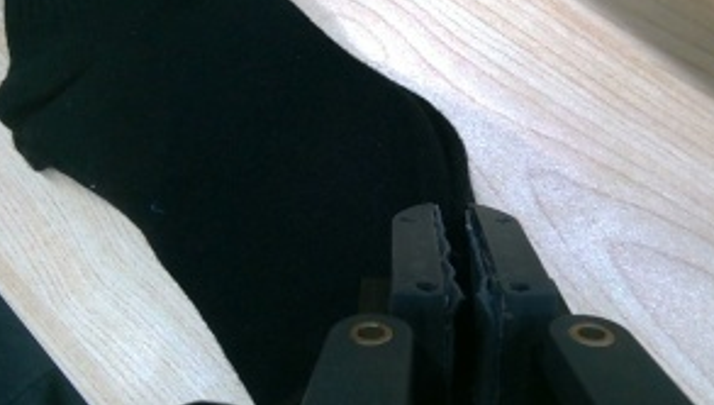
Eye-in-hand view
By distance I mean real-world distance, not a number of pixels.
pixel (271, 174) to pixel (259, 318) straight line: 4 centimeters
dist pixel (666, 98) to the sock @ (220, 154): 12 centimeters
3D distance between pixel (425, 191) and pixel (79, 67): 12 centimeters
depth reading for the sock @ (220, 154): 15 centimeters
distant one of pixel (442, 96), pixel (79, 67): pixel (79, 67)
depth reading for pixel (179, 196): 15 centimeters
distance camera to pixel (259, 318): 14 centimeters
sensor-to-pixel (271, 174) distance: 15 centimeters
